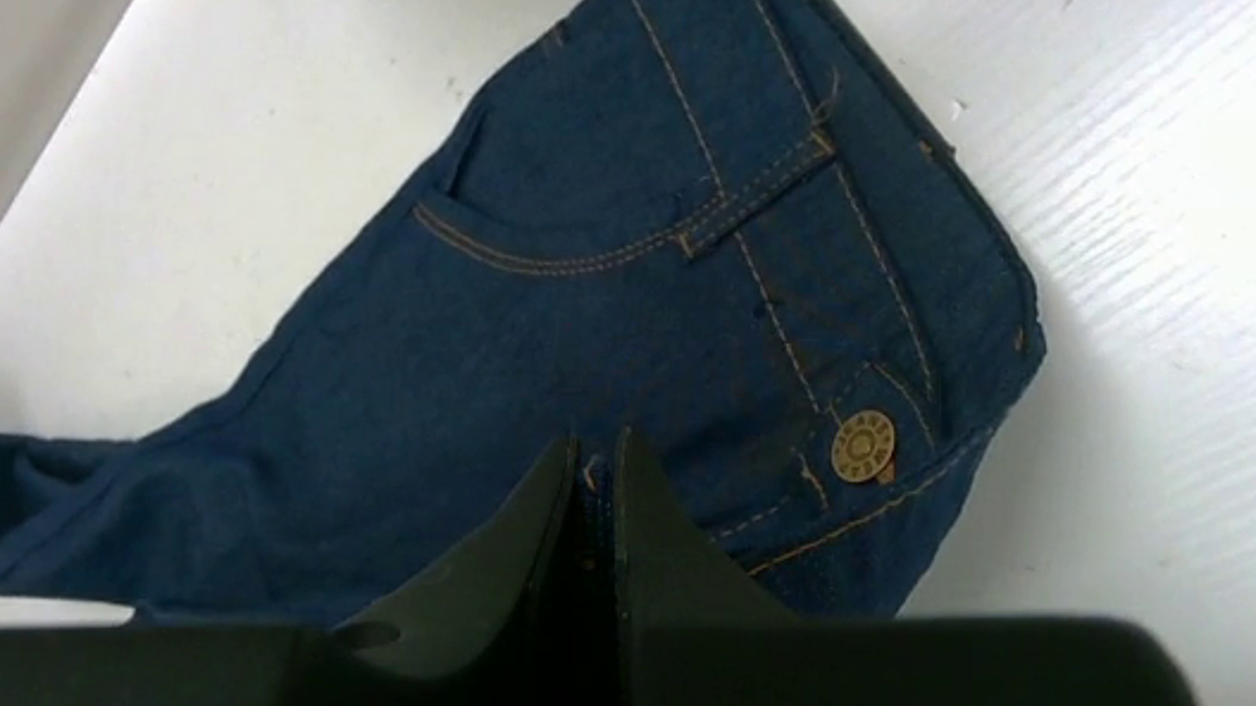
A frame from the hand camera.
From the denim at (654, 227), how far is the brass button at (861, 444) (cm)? The distance from the denim at (654, 227) to the brass button at (861, 444) is 10.2 cm.
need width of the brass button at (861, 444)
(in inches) The real width of the brass button at (861, 444) is roughly 0.7 in.
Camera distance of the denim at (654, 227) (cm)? The estimated depth of the denim at (654, 227) from the camera is 31.7 cm.
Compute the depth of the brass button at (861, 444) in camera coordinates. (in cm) Measured from the camera, the brass button at (861, 444) is 26.5 cm away.
